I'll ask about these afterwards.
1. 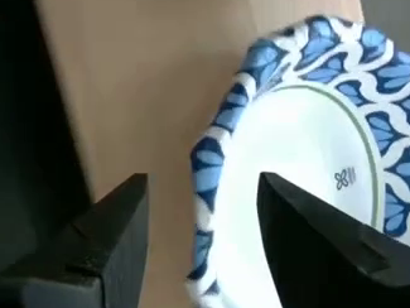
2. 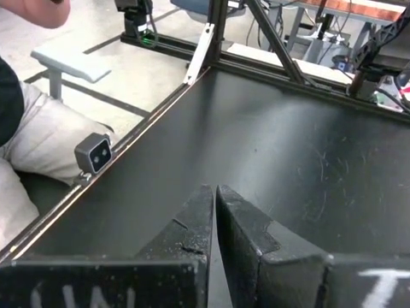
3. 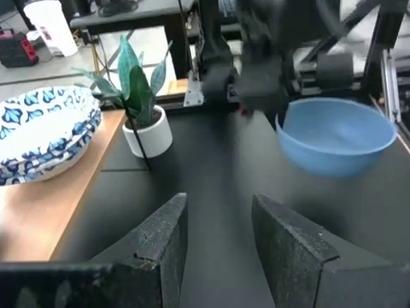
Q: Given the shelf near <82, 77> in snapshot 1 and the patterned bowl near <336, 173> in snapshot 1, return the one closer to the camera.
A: the shelf
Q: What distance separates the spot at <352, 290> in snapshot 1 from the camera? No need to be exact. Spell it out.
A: seven centimetres
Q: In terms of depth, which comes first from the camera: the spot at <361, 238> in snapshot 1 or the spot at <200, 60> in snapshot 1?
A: the spot at <361, 238> in snapshot 1
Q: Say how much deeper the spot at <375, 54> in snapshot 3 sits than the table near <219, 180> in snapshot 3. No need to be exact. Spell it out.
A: eight centimetres
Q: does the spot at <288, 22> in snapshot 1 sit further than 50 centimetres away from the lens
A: no
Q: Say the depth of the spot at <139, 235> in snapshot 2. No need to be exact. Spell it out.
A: thirty-six centimetres
